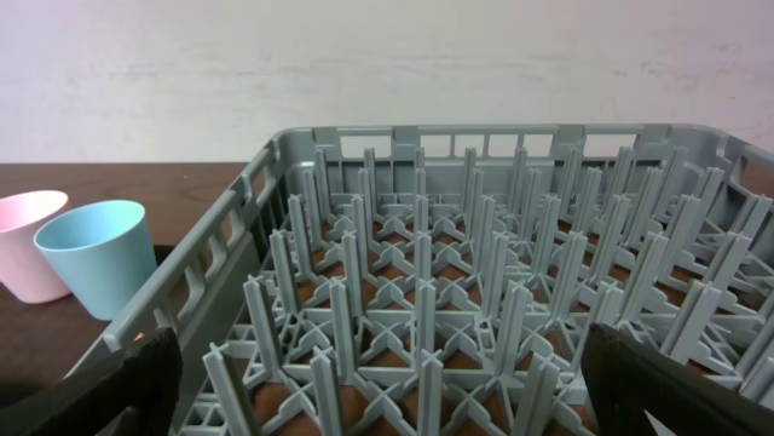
Would turning the camera left reduce the error in centring the light blue cup at (94,230)?
yes
If only the right half of the picture were kept, would the light blue cup at (94,230) be cropped out?
yes
